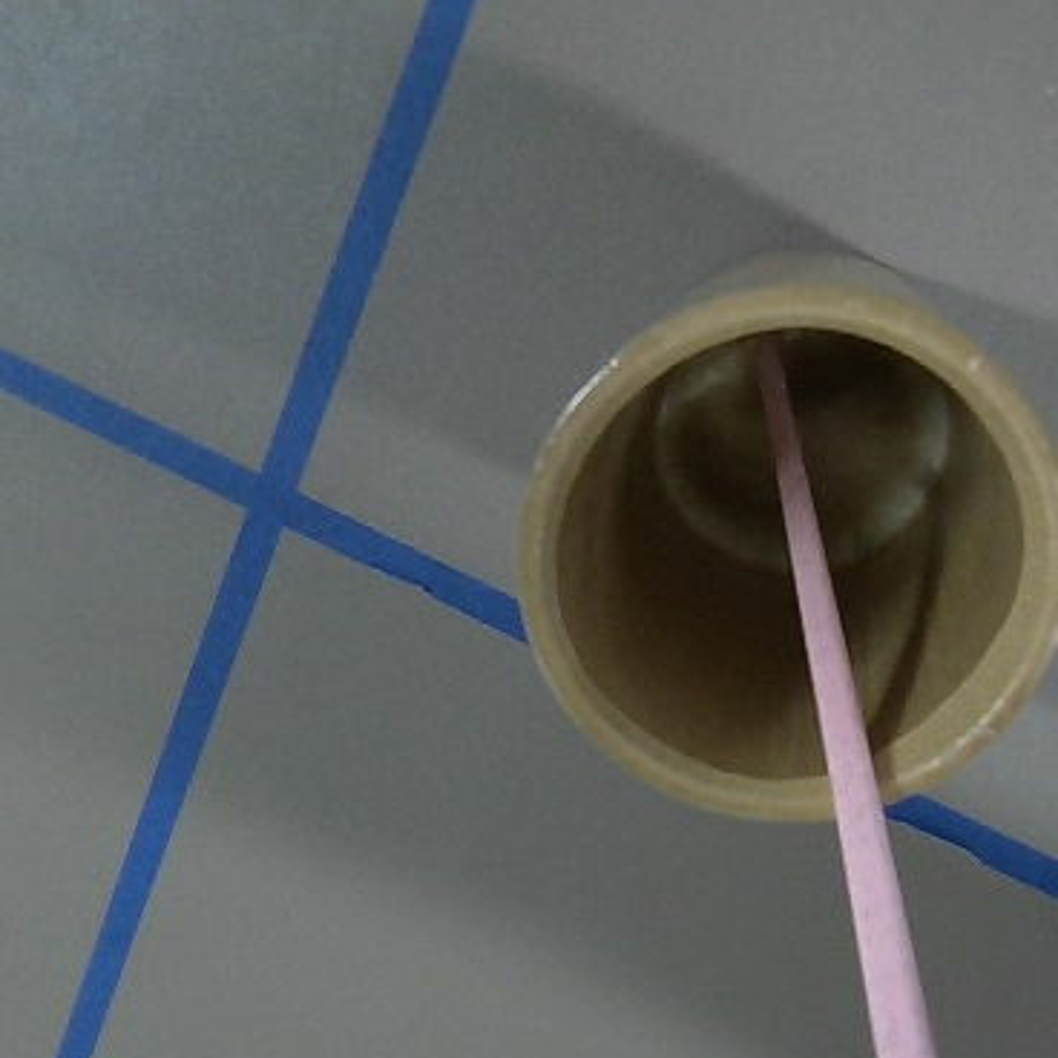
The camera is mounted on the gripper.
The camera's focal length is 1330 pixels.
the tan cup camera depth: 31.4 cm
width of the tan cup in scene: 8.1 cm
